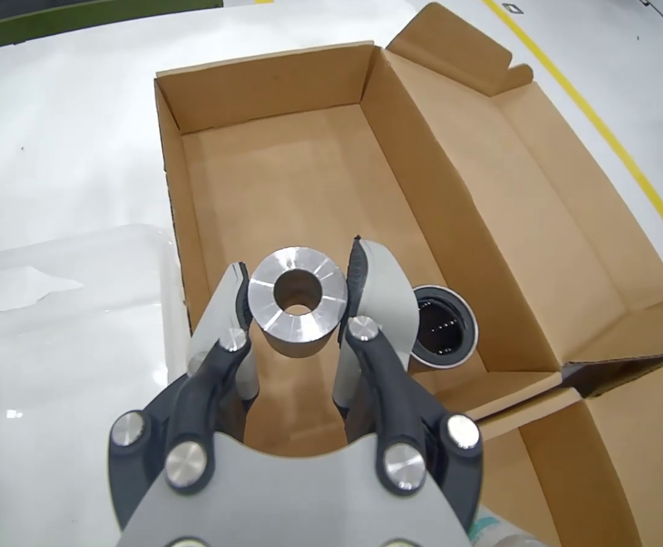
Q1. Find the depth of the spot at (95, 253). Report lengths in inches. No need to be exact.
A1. 6 in

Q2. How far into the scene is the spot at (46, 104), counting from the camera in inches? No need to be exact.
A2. 11 in

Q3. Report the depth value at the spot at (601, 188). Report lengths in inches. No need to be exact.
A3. 13 in

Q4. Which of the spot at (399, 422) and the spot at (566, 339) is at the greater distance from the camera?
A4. the spot at (566, 339)

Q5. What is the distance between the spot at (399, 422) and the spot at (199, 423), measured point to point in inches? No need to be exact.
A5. 2 in

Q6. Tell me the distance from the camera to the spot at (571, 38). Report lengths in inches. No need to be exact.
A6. 68 in

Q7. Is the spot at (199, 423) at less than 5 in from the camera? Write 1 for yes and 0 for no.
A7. 1

